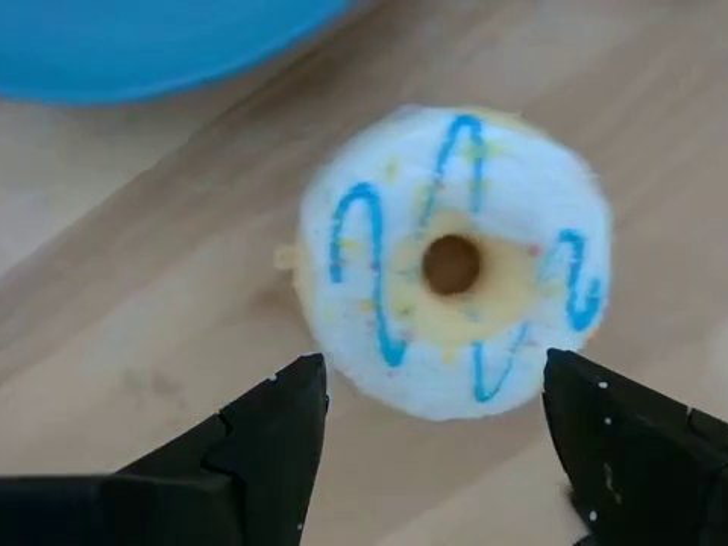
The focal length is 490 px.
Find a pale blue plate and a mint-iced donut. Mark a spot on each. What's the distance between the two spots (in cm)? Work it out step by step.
Pale blue plate: at (81, 52), depth ≈ 12.3 cm
Mint-iced donut: at (454, 247), depth ≈ 12.9 cm
Offset in the image plane ≈ 10.7 cm
Depth offset = 12.9 − 12.3 = 0.6 cm
Straight-line distance = √(offset in the image plane² + depth offset²) = √(10.7² + 0.6²) = 10.7 cm
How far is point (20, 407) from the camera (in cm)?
16.3
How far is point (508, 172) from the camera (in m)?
0.116
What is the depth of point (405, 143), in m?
0.116
